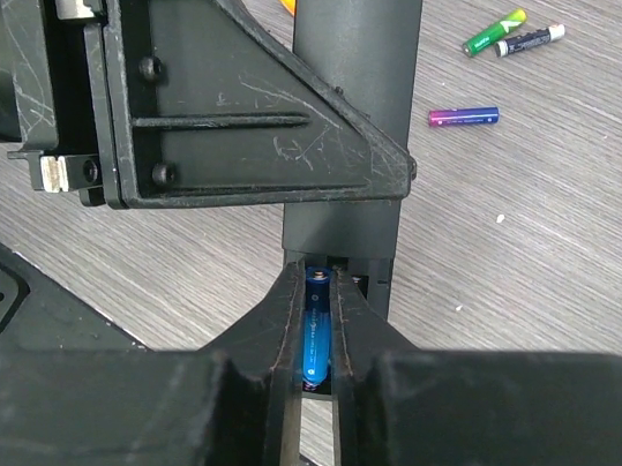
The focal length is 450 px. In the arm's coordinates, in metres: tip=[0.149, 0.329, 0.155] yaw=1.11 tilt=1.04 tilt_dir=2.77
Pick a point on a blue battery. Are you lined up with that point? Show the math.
Blue battery: pixel (317, 328)
Going straight down, the gripper lands at: (317, 278)
Gap right in the picture ≈ 0.001 m
Gap up in the picture ≈ -0.015 m
Picture right, in the arm's axes = (cos(yaw), sin(yaw)) = (cos(1.11), sin(1.11)) = (0.445, 0.896)
Picture up, in the arm's axes = (-sin(yaw), cos(yaw)) = (-0.896, 0.445)
Move = gap right · picture right + gap up · picture up = 0.001 · (0.445, 0.896) + (-0.015) · (-0.896, 0.445) = (0.014, -0.006) m
New position = tip + move = (0.149, 0.329) + (0.014, -0.006) = (0.163, 0.323) m
Distance to move = √(0.014² + (-0.006)²) = 0.015 m
Lined up (within 0.02 m)? 0.015 < 0.02, so yes
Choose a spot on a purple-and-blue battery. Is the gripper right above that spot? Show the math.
Purple-and-blue battery: pixel (464, 115)
Going straight down, the gripper lands at: (317, 278)
Gap right in the picture ≈ 0.071 m
Gap up in the picture ≈ 0.108 m
Picture right, in the arm's axes = (cos(yaw), sin(yaw)) = (cos(1.11), sin(1.11)) = (0.445, 0.896)
Picture up, in the arm's axes = (-sin(yaw), cos(yaw)) = (-0.896, 0.445)
Move = gap right · picture right + gap up · picture up = 0.071 · (0.445, 0.896) + 0.108 · (-0.896, 0.445) = (-0.065, 0.112) m
New position = tip + move = (0.149, 0.329) + (-0.065, 0.112) = (0.084, 0.441) m
Distance to move = √((-0.065)² + 0.112²) = 0.129 m
Lined up (within 0.02 m)? 0.129 ≥ 0.02, so no
